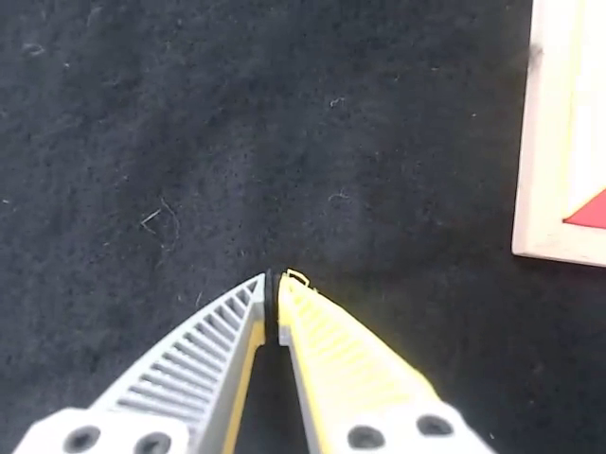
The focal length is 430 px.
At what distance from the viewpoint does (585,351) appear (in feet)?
0.409

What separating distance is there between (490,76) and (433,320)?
74 mm

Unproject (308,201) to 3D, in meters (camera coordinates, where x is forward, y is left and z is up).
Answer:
(0.128, -0.005, 0.006)

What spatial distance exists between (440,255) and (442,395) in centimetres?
4.0

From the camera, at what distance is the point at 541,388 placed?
0.408ft

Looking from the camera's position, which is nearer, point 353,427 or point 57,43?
point 353,427

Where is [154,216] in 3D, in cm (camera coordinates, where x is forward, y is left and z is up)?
(12.8, 4.1, 0.2)

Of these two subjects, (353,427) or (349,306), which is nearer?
(353,427)

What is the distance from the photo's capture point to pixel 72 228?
12.8cm

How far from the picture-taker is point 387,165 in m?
0.128

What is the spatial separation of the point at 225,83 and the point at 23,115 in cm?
6.2

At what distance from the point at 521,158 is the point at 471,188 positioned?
0.056 ft

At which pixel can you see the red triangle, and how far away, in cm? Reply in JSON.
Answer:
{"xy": [589, 209], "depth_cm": 12.4}

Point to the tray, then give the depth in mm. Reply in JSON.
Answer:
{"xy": [544, 190], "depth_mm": 125}

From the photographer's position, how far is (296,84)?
0.130m

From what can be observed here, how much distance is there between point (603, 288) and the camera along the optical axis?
0.411 ft

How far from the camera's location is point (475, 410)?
12.5 centimetres

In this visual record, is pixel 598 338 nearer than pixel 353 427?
No

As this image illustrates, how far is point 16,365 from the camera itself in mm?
128
